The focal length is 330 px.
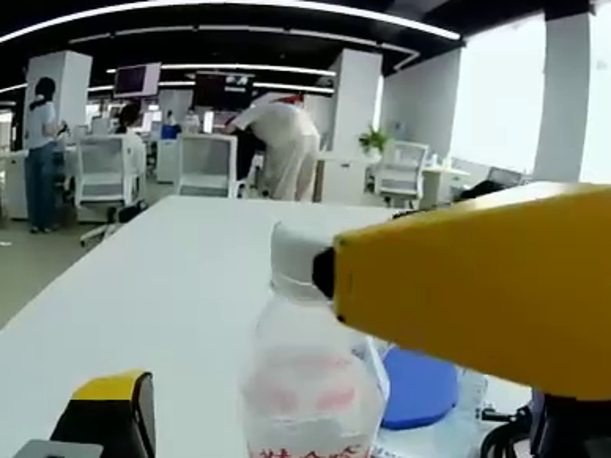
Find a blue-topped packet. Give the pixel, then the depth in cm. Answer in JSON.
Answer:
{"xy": [418, 397], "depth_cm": 23.6}

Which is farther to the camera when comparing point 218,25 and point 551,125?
point 218,25

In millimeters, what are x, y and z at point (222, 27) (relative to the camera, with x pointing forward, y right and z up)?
(4396, -1339, 3111)

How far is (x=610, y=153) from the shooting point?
176.1 centimetres

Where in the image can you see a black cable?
(512, 452)

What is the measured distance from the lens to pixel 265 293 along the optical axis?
0.427 m

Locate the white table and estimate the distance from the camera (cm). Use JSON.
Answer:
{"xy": [156, 295], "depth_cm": 39.2}

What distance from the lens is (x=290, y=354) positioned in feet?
0.316

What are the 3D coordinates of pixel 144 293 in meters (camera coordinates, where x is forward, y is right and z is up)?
(0.390, -0.209, -0.082)

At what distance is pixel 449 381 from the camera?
25.1 cm

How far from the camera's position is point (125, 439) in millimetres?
63

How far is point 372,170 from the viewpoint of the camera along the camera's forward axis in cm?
317.9

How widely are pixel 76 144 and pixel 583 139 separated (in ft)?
13.572

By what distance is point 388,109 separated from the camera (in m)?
6.103

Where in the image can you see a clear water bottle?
(307,425)

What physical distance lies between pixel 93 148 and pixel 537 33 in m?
4.328

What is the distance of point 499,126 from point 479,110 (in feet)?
1.603

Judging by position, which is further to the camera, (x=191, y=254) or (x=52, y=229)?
(x=52, y=229)

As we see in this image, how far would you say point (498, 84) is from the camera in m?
3.217

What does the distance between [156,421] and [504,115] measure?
403.7 cm
